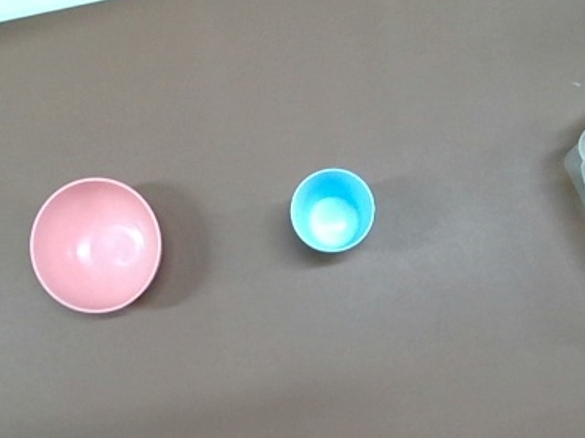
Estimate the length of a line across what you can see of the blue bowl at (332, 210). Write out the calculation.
Actual size ~ 8.5 cm
Opposite edges: (333, 169), (333, 252)
Size in pixels = 252 - 169 = 83 px
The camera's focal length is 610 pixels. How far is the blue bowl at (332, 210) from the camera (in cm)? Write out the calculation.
Depth = focal length * actual size / size in pixels = 610 * 8.5 / 83 = 62.5 cm
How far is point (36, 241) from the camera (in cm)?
60.2
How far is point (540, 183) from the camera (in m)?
0.613
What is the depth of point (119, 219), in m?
0.631
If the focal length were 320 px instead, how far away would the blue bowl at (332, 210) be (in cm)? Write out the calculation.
Depth = focal length * actual size / size in pixels = 320 * 8.5 / 83 = 32.8 cm
